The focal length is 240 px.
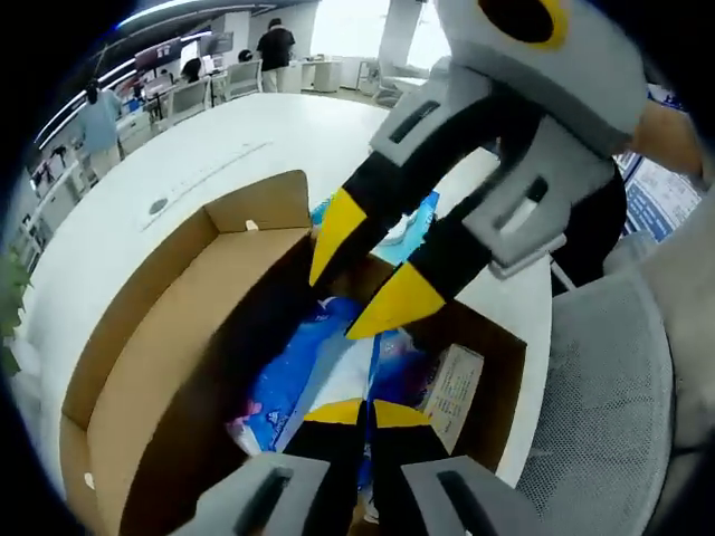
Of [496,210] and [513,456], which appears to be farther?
[513,456]

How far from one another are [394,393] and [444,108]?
14.2cm

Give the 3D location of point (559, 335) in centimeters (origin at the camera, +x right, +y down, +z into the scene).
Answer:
(26.0, 6.1, 24.0)

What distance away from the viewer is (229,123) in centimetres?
43.9

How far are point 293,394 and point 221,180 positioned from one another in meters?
0.349

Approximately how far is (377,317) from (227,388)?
0.326 ft

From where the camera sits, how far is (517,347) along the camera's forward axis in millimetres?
121

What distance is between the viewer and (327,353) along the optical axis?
138mm

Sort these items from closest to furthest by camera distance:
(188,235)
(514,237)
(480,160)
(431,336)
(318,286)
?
(514,237) → (318,286) → (431,336) → (188,235) → (480,160)

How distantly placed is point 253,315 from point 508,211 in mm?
126

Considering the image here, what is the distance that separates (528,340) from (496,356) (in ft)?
0.461

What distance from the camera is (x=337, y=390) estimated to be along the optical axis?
0.408 ft

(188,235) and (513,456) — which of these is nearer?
(513,456)

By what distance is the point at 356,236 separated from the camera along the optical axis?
3.70 inches

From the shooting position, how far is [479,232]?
0.219 ft

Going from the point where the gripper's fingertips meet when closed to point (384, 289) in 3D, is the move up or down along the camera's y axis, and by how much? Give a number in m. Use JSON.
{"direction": "up", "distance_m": 0.051}

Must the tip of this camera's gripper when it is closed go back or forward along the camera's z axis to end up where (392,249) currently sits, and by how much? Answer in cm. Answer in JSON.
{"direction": "forward", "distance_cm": 8.4}

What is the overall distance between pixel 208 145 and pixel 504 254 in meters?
0.590

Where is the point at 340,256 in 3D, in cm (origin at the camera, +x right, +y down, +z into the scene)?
(-1.2, -1.5, 10.1)

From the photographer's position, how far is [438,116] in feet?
0.214

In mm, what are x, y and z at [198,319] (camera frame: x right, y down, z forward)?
(-94, 16, 105)

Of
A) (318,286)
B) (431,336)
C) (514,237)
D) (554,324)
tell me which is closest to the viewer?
(514,237)

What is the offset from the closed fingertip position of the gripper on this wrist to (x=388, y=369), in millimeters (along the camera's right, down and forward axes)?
(14, -4, 11)

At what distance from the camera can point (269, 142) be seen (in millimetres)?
372

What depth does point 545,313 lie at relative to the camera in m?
0.252

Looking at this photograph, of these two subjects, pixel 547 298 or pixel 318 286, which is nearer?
pixel 318 286

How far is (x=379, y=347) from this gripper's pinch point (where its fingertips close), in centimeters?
2.4
